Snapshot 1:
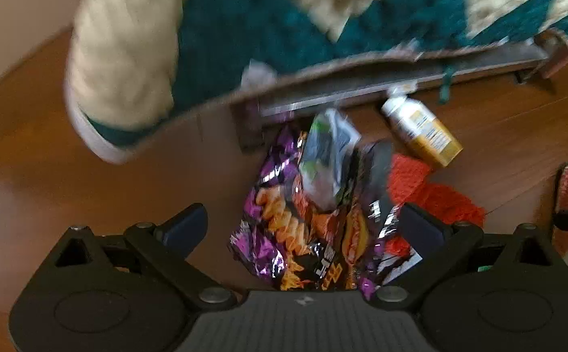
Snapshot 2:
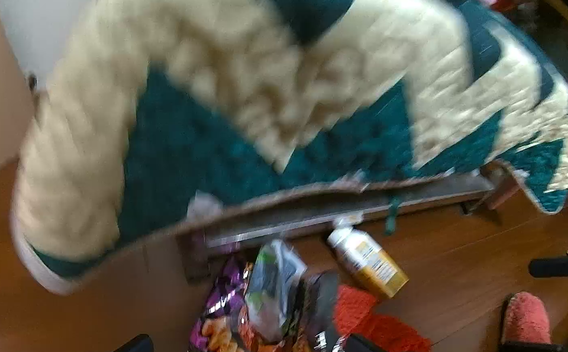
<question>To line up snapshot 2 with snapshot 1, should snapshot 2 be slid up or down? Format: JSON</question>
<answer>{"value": "up"}</answer>
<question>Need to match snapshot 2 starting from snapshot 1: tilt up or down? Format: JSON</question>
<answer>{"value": "up"}</answer>
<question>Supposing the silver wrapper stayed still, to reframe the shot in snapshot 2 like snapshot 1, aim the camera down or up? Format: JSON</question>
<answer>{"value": "down"}</answer>
